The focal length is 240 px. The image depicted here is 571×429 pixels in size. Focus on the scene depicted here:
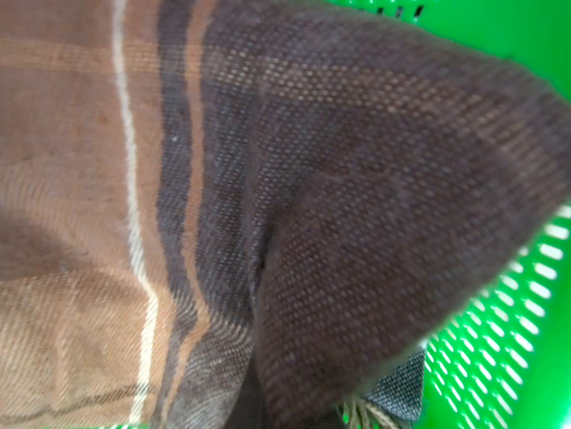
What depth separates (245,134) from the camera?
7.1cm

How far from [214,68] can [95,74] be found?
0.036 meters

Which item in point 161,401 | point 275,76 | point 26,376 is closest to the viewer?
point 275,76

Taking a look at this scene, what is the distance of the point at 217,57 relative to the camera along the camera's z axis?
65 millimetres

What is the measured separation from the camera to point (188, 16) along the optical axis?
6.3 cm

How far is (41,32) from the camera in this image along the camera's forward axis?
0.215 feet

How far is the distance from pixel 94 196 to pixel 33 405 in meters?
0.085

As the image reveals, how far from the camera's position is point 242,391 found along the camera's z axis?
0.065m

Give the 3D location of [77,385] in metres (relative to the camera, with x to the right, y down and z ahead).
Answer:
(-0.089, 0.068, 0.101)

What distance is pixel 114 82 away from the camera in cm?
6.9

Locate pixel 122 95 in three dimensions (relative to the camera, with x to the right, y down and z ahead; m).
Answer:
(-0.048, -0.033, 0.070)

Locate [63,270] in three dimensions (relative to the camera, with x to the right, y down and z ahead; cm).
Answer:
(-8.3, 2.0, 8.8)

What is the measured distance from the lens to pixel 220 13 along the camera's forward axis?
0.206ft

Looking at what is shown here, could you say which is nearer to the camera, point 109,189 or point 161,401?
point 109,189

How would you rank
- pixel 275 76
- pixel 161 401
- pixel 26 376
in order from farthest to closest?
pixel 161 401, pixel 26 376, pixel 275 76

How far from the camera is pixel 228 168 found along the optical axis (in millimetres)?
76

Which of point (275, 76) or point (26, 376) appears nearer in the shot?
point (275, 76)

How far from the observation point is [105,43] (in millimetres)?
66

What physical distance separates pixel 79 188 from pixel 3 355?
0.063 metres

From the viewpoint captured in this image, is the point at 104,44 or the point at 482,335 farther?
the point at 482,335

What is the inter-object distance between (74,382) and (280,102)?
133 mm

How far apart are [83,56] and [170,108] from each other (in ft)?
0.090
